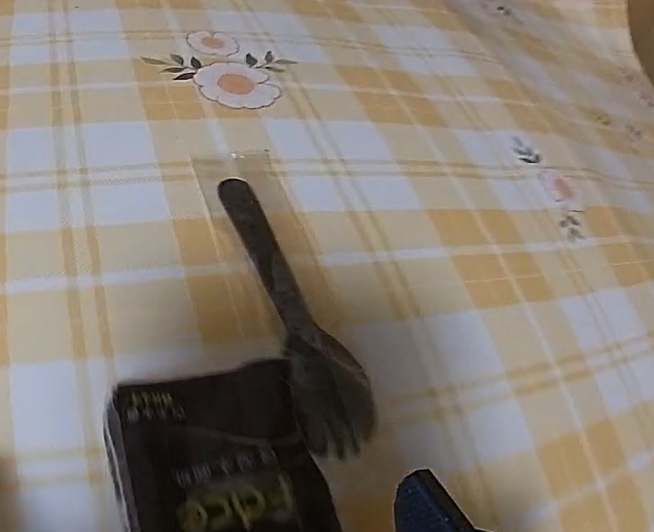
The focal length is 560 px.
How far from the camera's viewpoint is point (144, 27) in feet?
0.842

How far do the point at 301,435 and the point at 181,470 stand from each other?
3.0cm

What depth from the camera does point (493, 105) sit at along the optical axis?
0.314 meters

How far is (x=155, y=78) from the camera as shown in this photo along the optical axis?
23.0 cm

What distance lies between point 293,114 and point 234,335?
0.119m

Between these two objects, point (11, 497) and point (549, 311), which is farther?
point (549, 311)

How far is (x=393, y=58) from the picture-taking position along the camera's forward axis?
31.1 centimetres

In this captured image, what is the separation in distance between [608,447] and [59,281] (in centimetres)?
20.8

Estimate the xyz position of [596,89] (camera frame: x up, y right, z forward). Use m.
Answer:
(0.152, 0.244, 0.427)

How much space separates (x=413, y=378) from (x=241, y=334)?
5.7 centimetres

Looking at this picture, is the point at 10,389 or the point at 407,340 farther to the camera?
the point at 407,340

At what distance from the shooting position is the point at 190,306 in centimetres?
16.4

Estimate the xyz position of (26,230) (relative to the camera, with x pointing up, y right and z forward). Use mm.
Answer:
(13, -96, 160)

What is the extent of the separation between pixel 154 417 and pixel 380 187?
0.141 m

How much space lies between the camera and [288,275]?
0.182 metres

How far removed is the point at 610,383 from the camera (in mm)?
210

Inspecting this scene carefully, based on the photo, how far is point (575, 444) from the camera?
0.605ft

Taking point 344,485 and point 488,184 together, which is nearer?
point 344,485

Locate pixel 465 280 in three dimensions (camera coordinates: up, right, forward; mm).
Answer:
(-5, 54, 212)

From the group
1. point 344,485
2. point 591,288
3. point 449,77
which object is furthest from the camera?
point 449,77

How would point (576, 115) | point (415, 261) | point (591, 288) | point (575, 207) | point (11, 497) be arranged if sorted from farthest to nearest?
point (576, 115), point (575, 207), point (591, 288), point (415, 261), point (11, 497)

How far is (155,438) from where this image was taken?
11.9cm

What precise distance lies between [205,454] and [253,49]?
0.216 metres
